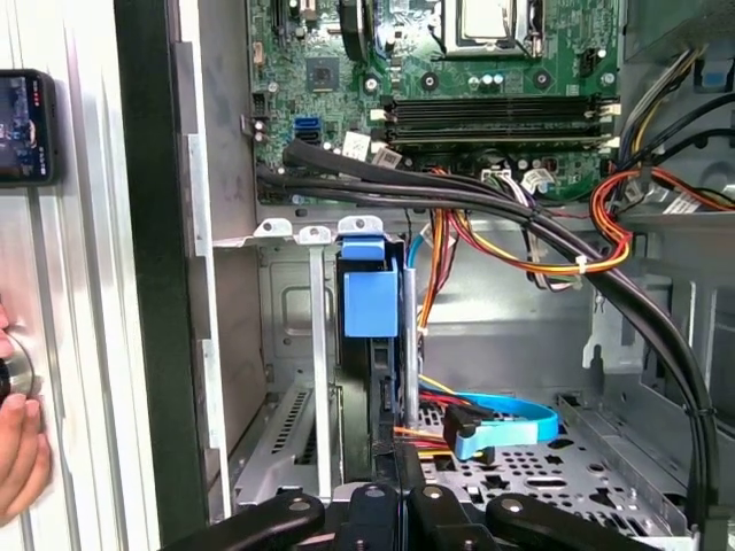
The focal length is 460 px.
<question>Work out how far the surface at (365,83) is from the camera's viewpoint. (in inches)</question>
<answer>Relative to the camera, the surface at (365,83) sits at a depth of 11.9 in.</answer>
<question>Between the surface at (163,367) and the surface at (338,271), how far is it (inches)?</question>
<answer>The estimated distance from the surface at (163,367) to the surface at (338,271) is 2.9 in.</answer>
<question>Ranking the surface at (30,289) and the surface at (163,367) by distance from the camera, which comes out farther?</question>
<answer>Depth comparison of the surface at (30,289) and the surface at (163,367): the farther is the surface at (30,289).</answer>
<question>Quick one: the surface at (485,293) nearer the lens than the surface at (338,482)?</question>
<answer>no</answer>
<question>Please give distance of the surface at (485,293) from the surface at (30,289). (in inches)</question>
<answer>As the crow flies, the surface at (485,293) to the surface at (30,289) is 13.6 in.</answer>
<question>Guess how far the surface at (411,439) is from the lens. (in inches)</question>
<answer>The distance between the lens and the surface at (411,439) is 7.5 in.</answer>
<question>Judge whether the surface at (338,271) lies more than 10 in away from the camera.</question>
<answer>no</answer>
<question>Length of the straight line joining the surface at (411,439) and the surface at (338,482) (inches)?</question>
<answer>Straight-line distance, the surface at (411,439) to the surface at (338,482): 1.5 in.</answer>
